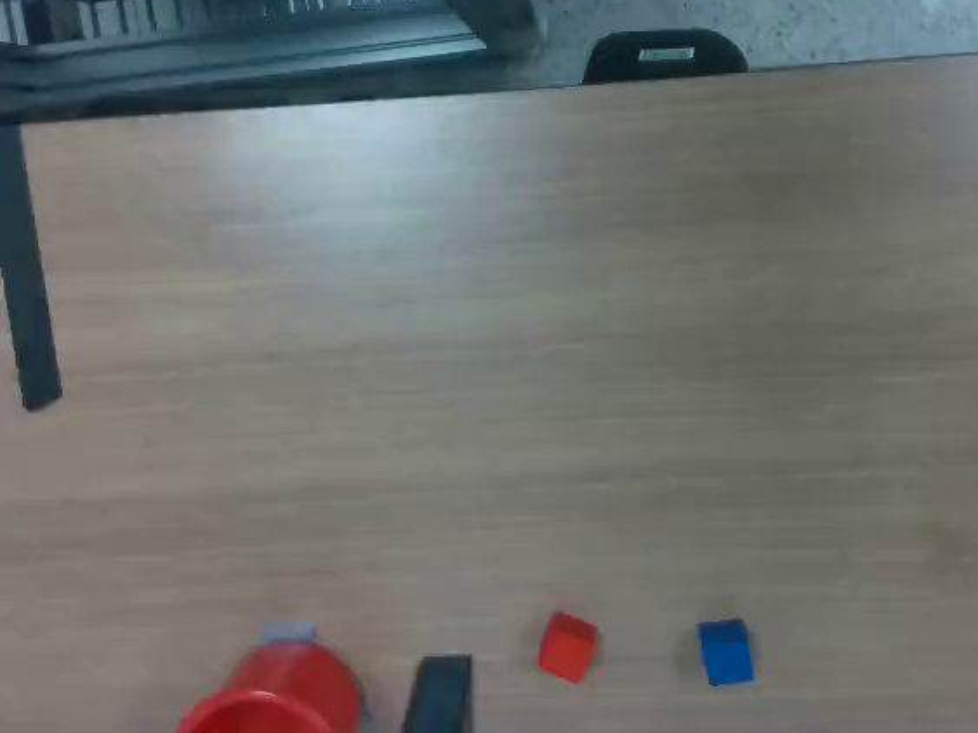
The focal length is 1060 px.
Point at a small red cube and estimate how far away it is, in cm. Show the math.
Location: (568, 645)
Edges: (557, 676), (578, 619)
Size in the image = √((578 - 557)² + (676 - 619)²) = 61 px
True size ≈ 3.3 cm
Depth = focal length × true size / size in the image = 1060 × 3.3 / 61 = 57.3 cm
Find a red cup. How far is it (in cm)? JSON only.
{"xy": [290, 688], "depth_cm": 55.6}
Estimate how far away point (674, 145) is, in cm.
56.7
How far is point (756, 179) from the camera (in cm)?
56.9
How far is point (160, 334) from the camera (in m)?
0.591
